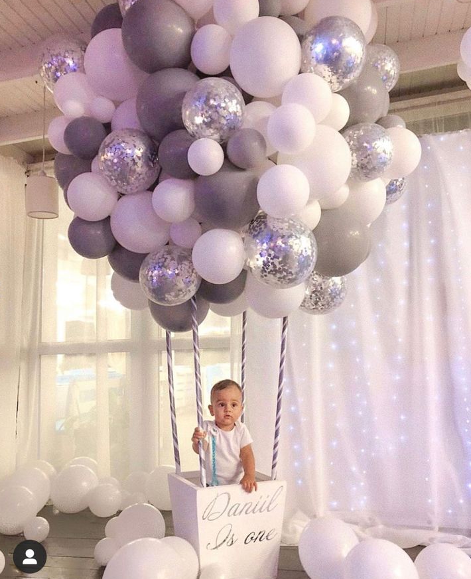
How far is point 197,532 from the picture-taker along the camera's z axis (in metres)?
2.10

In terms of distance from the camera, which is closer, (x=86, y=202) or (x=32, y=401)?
(x=86, y=202)

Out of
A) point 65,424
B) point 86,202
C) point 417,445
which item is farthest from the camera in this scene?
point 65,424

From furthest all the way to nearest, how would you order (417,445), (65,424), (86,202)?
(65,424)
(417,445)
(86,202)

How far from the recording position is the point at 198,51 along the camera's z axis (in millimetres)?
1915

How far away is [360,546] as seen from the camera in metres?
1.89

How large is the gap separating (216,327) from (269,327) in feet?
1.48

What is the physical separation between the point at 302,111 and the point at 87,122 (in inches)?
32.3

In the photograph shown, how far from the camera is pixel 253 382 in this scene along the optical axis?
10.7ft

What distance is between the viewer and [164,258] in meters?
1.99

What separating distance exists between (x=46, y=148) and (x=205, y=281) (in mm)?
2508

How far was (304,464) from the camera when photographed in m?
3.18

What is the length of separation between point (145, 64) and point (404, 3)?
129 centimetres

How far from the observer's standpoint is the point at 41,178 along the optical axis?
3.08m

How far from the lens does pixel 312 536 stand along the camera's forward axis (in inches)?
85.2

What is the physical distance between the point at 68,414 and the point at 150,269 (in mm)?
2219

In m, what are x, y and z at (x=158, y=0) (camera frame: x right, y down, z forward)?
(-0.25, -0.94, 1.90)

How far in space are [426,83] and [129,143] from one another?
2010mm

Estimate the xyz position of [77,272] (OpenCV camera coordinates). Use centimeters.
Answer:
(-106, -12, 393)

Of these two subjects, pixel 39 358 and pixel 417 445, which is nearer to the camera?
pixel 417 445

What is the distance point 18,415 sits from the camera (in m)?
3.89

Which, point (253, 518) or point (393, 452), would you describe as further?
point (393, 452)

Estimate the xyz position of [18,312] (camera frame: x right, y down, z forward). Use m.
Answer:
(-1.45, 0.15, 3.92)
